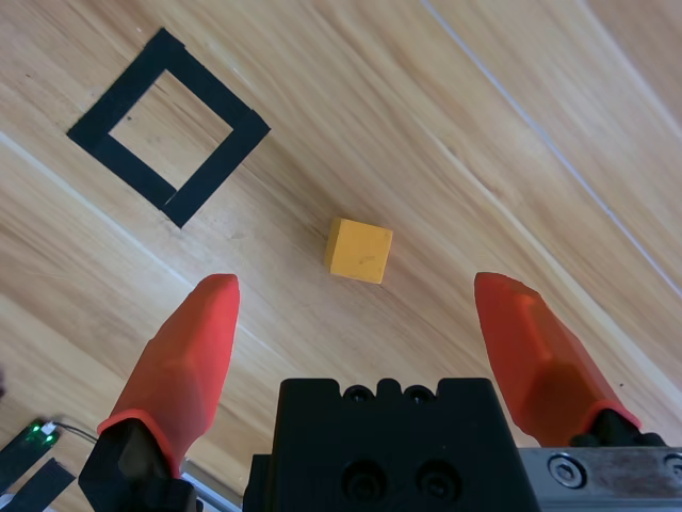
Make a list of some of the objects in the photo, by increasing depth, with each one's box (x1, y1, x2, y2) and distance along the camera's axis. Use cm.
black tape square: [67, 28, 270, 227], 29.8 cm
orange cube: [325, 218, 392, 284], 30.1 cm

